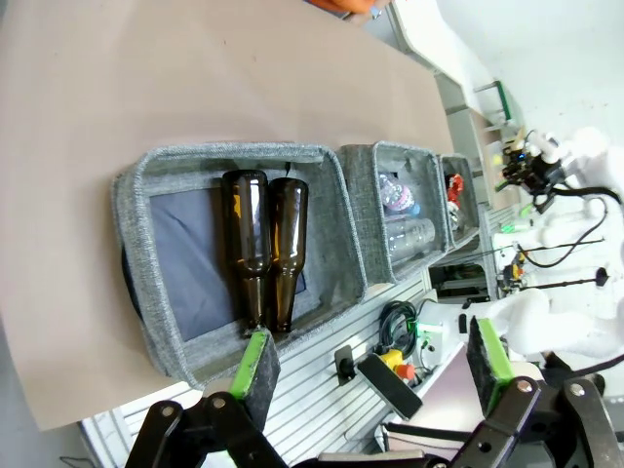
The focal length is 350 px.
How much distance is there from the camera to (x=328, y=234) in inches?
20.22

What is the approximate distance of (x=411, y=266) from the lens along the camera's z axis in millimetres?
627

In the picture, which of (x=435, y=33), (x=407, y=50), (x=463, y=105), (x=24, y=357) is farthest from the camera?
(x=463, y=105)

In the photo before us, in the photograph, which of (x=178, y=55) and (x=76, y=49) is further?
(x=178, y=55)

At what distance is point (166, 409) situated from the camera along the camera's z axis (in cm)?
9.6

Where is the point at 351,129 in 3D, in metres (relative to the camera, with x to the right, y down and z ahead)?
(0.077, -0.215, 0.666)

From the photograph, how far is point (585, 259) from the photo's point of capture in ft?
8.417

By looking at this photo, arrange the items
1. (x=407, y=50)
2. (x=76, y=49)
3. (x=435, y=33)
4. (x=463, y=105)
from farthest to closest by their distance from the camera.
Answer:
1. (x=463, y=105)
2. (x=435, y=33)
3. (x=407, y=50)
4. (x=76, y=49)

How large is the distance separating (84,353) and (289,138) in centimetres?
41.0

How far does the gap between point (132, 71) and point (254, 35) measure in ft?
0.761

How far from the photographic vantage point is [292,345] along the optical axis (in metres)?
0.379

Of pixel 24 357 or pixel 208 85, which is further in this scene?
pixel 208 85

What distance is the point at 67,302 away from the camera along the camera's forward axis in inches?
10.92

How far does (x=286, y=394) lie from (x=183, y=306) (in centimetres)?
36.3

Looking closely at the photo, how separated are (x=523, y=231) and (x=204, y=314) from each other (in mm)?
2239

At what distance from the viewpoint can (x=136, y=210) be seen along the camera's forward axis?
0.862 feet

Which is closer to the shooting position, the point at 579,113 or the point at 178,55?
the point at 178,55

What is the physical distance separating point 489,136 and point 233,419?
7.693ft

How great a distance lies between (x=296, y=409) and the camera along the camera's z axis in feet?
2.143

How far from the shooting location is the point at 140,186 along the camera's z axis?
0.265 m

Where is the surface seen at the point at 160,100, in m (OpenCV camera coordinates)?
(-0.182, -0.166, 0.376)

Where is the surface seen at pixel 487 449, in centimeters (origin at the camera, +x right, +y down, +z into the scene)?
(4.3, 5.2, 6.9)

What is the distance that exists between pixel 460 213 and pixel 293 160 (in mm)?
726
